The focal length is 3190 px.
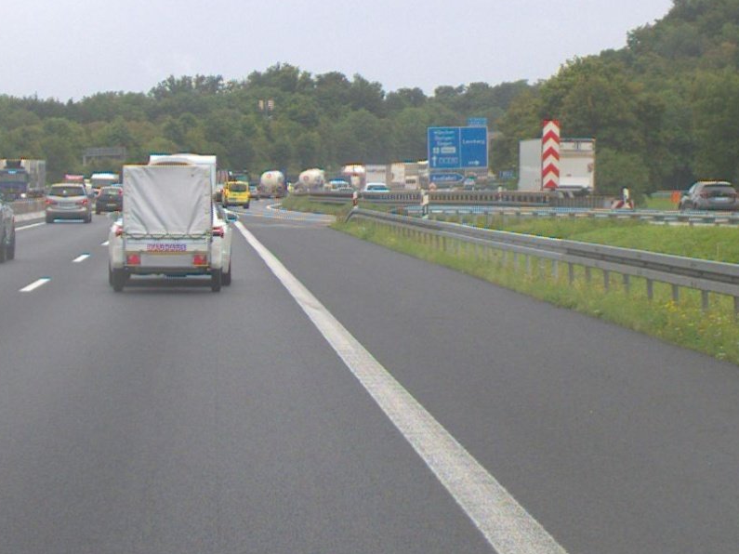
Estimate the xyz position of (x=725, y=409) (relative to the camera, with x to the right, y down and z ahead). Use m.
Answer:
(2.40, 0.88, 21.58)

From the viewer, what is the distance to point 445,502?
600 inches

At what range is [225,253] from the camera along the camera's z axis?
43795 mm

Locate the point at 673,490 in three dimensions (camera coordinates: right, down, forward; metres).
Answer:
(1.49, 1.04, 15.76)

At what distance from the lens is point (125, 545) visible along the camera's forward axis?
522 inches

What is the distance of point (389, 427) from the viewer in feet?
64.5

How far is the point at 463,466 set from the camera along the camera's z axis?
56.1 ft

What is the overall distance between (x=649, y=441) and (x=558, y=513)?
4.28 m

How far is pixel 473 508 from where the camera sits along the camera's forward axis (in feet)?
48.1

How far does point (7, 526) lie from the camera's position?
1419 cm

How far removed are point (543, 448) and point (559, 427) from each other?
1667mm

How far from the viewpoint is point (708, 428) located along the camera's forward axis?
785 inches

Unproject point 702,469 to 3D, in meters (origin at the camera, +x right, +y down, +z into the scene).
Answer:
(1.76, 1.02, 16.99)

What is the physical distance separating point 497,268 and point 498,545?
43.3 m

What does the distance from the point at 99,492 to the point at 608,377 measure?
9.84m

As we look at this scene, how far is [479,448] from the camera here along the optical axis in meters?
18.2

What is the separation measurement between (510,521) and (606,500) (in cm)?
85
